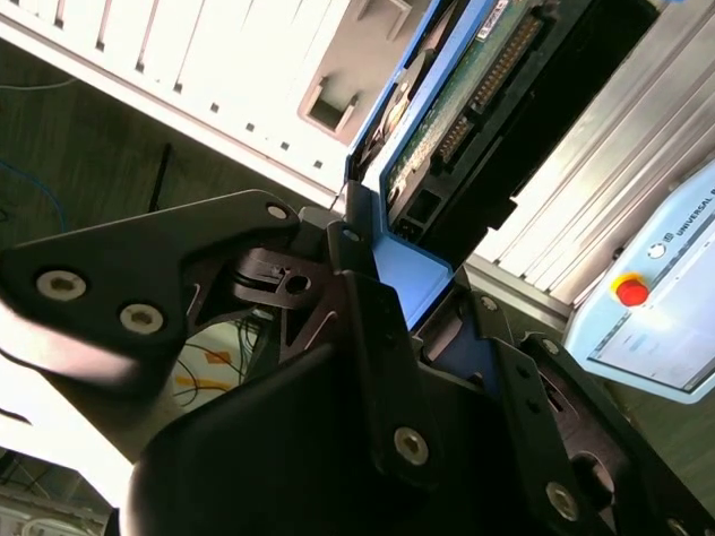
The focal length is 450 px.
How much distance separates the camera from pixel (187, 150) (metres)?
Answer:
1.314m
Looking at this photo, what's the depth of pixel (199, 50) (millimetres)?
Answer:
426mm
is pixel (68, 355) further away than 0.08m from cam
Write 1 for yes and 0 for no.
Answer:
0
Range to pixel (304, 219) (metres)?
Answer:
0.120m
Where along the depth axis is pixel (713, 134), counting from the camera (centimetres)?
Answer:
44.2cm
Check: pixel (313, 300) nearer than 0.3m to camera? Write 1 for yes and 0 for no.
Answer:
1
